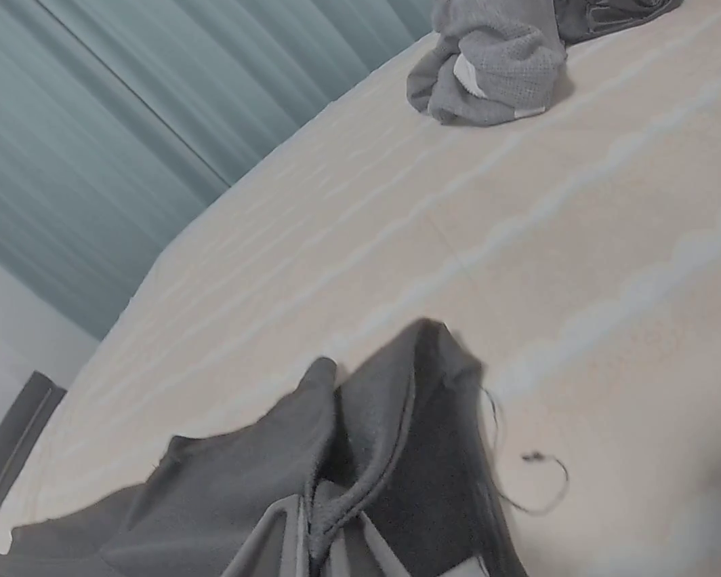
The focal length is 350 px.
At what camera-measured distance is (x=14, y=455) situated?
1.22 m

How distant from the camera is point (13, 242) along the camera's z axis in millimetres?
1460

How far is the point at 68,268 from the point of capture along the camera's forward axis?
162.7cm

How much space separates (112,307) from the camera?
6.025 feet

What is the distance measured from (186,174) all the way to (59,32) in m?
0.87

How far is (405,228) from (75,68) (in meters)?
1.70

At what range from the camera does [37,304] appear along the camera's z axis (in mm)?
1733

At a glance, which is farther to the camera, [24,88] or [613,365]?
[24,88]

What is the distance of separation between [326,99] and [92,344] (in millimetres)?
2205

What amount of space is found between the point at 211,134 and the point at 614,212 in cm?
150.7

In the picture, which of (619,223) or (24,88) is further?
(24,88)

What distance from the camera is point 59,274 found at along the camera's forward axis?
5.379 ft

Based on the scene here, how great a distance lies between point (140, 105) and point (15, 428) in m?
1.89

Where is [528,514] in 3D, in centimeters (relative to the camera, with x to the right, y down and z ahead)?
(5.4, 6.7, 9.1)

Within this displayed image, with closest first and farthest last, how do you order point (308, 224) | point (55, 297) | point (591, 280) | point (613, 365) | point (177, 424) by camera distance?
point (613, 365) < point (591, 280) < point (177, 424) < point (308, 224) < point (55, 297)

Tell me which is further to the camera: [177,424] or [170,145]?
[170,145]

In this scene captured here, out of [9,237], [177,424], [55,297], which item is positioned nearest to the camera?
[177,424]

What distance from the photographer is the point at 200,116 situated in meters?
1.27

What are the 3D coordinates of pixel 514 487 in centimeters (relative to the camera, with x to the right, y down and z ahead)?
(5.2, 6.2, 10.0)

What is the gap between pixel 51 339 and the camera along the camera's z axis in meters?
1.75

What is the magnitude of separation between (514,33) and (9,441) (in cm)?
250.4

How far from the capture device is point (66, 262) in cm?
160.1

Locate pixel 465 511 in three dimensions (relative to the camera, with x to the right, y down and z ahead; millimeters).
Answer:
(35, 68, 96)
